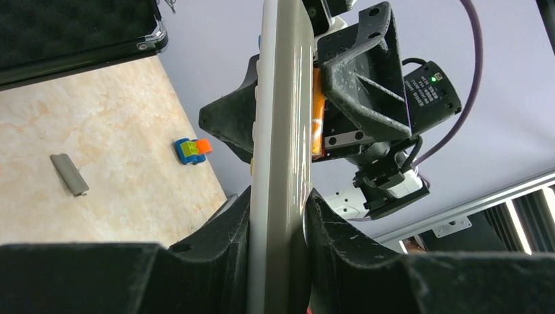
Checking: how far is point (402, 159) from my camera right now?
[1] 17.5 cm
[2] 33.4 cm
[2] 33.4 cm
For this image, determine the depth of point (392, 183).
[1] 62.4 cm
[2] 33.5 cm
[2] 33.5 cm
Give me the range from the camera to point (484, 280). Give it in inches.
1.2 in
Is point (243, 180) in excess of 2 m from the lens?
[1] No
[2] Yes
[1] No
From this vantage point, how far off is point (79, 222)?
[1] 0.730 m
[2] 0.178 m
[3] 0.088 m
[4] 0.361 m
[4] 0.361 m
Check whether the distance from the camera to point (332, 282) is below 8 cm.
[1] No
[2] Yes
[2] Yes
